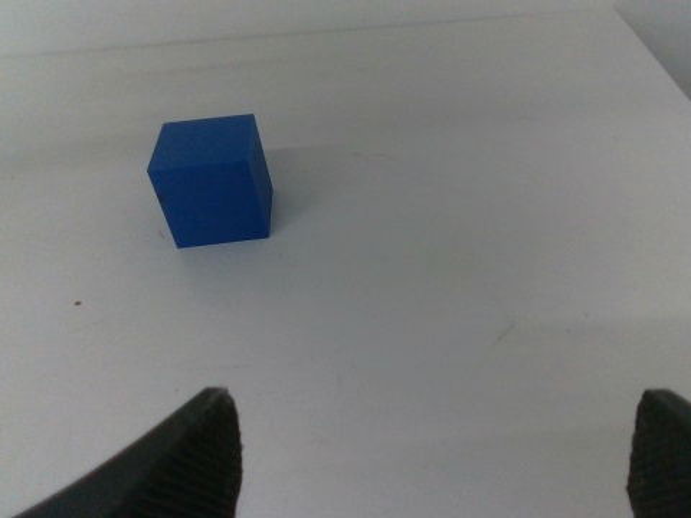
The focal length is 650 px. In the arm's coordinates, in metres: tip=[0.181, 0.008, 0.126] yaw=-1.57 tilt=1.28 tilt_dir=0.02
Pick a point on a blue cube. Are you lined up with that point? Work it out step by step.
Blue cube: at (206, 170)
Going straight down, the gripper lands: below the image
Gap right in the image ~ -0.113 m
Gap up in the image ~ 0.220 m
Image right, in the arm's axes = (cos(yaw), sin(yaw)) = (cos(-1.57), sin(-1.57)) = (0.001, -1.000)
Image up, in the arm's axes = (-sin(yaw), cos(yaw)) = (1.000, 0.001)
Move = gap right * image right + gap up * image up = -0.113 * (0.001, -1.000) + 0.220 * (1.000, 0.001) = (0.220, 0.113) m
New position = tip + move = (0.181, 0.008) + (0.220, 0.113) = (0.401, 0.121) m
Distance to move = sqrt(0.220**2 + 0.113**2) = 0.247 m
Lined up (within 0.02 m)? 0.247 >= 0.02, so no
